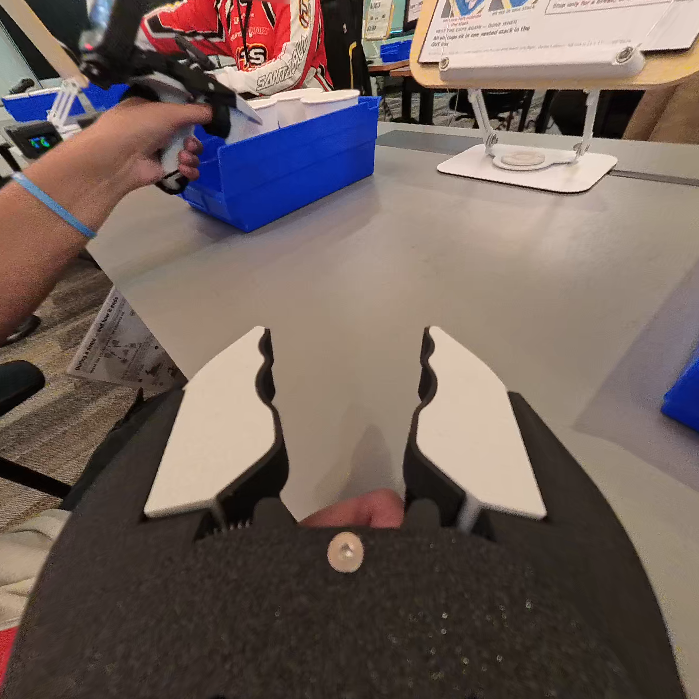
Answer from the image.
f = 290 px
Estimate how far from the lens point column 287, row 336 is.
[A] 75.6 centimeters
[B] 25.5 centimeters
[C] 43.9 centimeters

[B] 25.5 centimeters

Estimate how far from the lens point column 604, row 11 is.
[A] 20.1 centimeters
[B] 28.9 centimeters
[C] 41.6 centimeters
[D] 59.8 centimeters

[B] 28.9 centimeters

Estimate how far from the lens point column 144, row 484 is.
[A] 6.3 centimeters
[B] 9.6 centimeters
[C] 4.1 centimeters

[A] 6.3 centimeters

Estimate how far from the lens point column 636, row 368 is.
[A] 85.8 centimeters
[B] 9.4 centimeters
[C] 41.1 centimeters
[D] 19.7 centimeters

[D] 19.7 centimeters

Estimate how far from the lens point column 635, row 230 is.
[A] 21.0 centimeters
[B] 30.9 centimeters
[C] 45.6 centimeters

[B] 30.9 centimeters

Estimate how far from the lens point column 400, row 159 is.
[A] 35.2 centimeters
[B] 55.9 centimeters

[B] 55.9 centimeters

